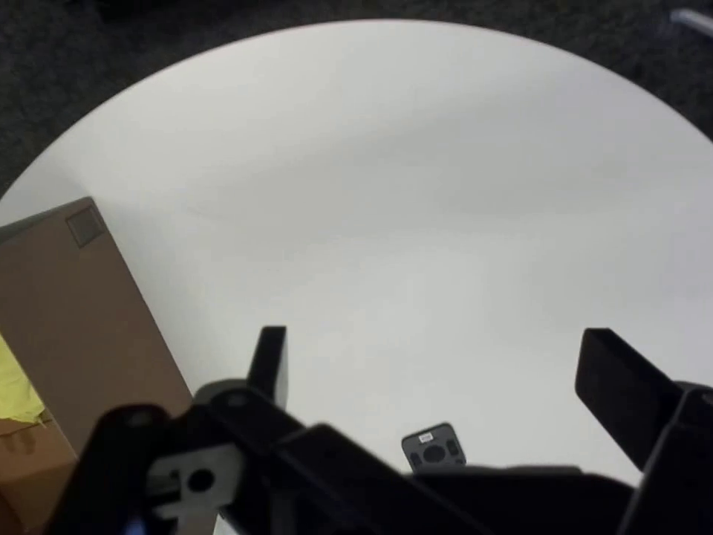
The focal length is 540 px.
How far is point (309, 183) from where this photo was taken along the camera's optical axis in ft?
2.30

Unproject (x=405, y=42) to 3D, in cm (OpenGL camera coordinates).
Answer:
(5.6, 26.4, -64.4)

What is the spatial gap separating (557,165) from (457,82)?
16.8 centimetres

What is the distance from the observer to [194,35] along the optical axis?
142.5 cm

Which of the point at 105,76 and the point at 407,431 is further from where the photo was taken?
the point at 105,76

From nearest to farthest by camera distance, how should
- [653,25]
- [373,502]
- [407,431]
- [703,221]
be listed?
[373,502], [703,221], [407,431], [653,25]

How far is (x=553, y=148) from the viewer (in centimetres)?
69.8

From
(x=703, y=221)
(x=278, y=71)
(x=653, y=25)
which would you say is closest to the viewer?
(x=278, y=71)

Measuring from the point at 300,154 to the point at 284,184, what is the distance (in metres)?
0.04

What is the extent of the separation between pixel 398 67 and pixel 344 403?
1.577 feet

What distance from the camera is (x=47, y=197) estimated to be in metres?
0.70

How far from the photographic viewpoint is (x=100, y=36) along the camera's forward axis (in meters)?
1.41

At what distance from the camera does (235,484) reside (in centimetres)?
11.5

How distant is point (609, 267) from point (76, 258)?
68.3 centimetres

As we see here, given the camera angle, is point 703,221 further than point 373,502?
Yes

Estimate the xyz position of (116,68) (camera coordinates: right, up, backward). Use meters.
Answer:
(-0.648, 0.536, -1.444)

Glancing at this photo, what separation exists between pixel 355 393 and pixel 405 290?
0.594 ft

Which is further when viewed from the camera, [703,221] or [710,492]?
[703,221]

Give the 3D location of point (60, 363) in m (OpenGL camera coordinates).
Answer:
(-0.294, -0.096, -0.528)

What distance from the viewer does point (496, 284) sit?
2.500ft

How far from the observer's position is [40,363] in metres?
0.50

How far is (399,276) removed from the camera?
2.466ft

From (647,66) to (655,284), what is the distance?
34.92 inches
